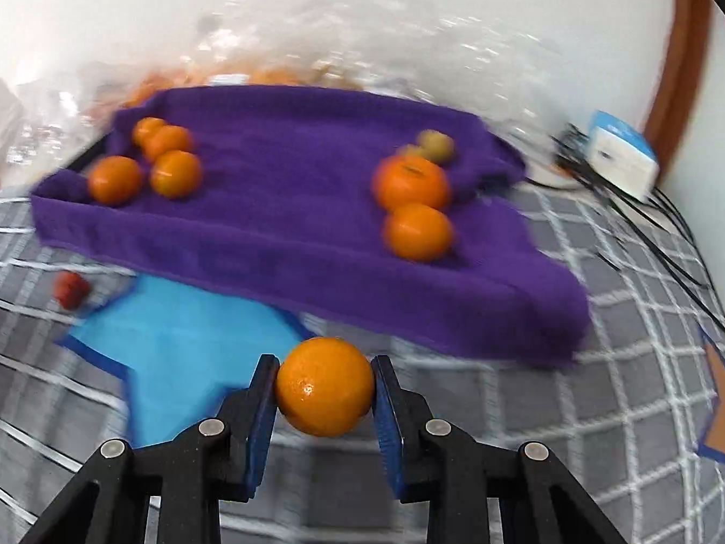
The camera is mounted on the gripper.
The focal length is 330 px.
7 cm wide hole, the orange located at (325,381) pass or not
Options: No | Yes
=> Yes
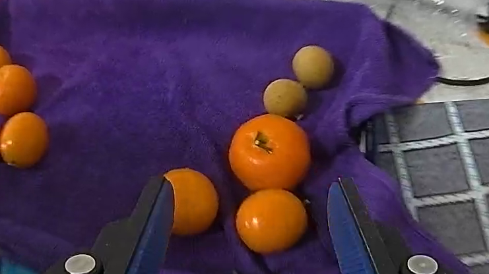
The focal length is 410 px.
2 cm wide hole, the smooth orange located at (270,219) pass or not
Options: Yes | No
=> No
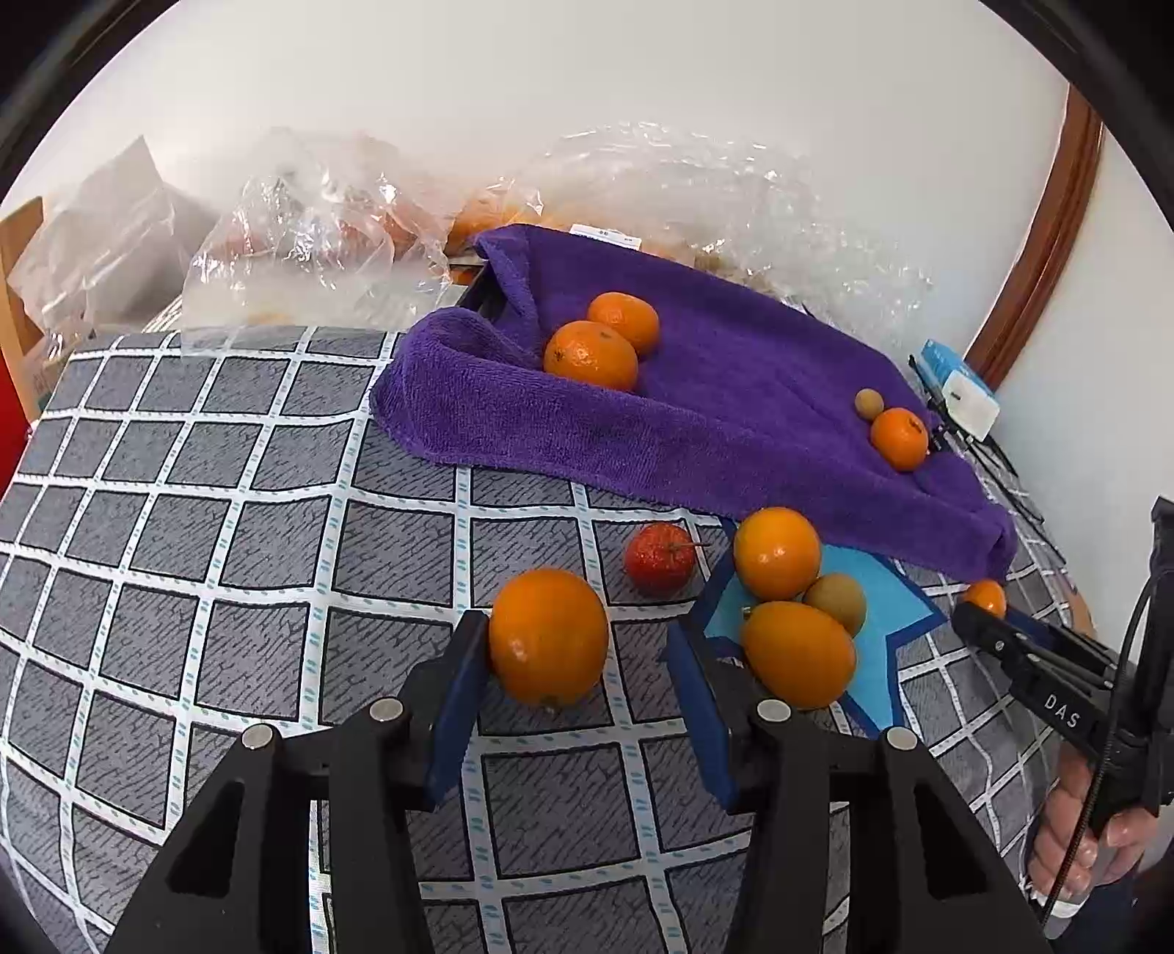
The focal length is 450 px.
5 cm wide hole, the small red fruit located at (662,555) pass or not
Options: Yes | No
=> Yes
